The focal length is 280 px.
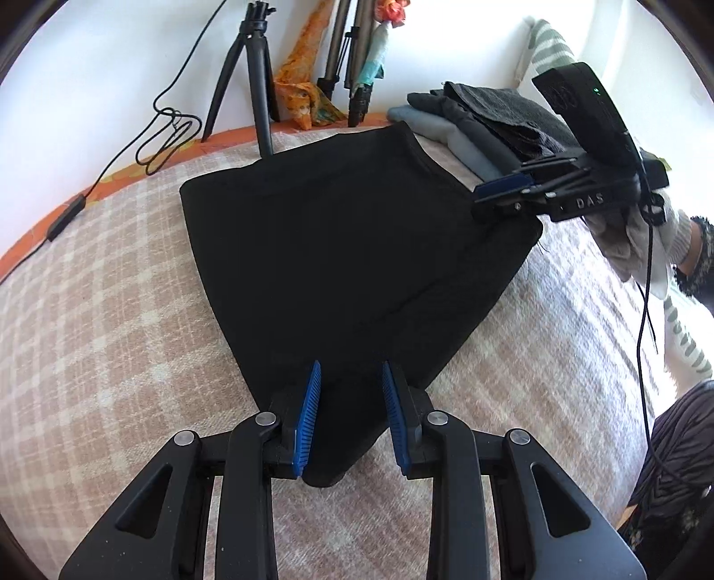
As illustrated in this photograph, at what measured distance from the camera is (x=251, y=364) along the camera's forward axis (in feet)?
0.443

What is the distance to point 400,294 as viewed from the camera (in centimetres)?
17.3

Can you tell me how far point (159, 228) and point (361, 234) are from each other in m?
0.172

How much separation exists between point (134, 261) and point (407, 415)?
216mm

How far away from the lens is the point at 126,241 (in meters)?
0.176

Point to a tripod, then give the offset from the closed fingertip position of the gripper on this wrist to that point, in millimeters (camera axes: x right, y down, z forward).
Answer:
[254, 75], offset (-107, -275, 86)

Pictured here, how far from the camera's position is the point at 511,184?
0.196 meters

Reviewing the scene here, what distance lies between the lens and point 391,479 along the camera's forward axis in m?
0.112

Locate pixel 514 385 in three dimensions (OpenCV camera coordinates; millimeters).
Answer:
(107, 60, 152)

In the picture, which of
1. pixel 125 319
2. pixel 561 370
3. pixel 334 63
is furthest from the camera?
pixel 334 63

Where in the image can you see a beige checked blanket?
[111,312]

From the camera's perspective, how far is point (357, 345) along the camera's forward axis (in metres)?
0.149

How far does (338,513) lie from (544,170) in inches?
11.90

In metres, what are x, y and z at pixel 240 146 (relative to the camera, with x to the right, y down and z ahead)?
(-0.135, -0.182, 0.282)

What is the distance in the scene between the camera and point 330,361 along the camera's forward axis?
142 millimetres

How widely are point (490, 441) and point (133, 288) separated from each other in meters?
0.222

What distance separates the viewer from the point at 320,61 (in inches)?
11.74

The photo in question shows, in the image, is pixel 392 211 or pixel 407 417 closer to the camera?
pixel 407 417

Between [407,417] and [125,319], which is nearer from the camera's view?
[407,417]
